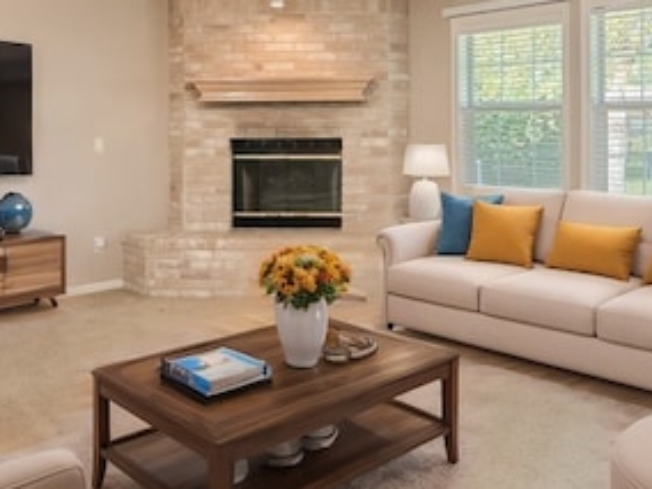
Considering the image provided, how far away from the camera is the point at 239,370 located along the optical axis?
260 centimetres

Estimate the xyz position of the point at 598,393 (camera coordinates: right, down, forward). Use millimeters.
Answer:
(1374, 725, 3588)

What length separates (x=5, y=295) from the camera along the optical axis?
5188 millimetres

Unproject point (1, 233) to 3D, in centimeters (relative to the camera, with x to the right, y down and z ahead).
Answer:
(-239, -13, 538)

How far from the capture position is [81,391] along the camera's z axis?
3.81m

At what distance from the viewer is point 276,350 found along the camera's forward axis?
9.83 feet

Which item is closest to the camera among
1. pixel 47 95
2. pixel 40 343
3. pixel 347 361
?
pixel 347 361

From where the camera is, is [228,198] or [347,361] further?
[228,198]

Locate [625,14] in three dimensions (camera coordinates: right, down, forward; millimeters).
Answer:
(2049, -1565, 4447)

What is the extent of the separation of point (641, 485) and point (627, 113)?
11.1 feet

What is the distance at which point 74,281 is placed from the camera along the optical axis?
19.6ft

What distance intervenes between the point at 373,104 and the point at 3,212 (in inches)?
117

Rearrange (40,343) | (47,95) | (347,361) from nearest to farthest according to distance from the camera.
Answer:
(347,361)
(40,343)
(47,95)

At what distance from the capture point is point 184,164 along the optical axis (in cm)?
619

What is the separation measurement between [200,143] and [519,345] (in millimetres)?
3437

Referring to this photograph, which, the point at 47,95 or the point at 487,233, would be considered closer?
the point at 487,233

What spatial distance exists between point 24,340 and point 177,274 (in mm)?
1379

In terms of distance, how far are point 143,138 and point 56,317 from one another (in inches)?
69.4

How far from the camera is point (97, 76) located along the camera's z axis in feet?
19.2

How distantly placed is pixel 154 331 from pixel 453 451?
2542mm

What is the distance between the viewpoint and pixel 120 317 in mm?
5208

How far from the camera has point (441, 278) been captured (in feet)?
14.0

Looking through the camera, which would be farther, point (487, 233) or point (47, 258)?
point (47, 258)
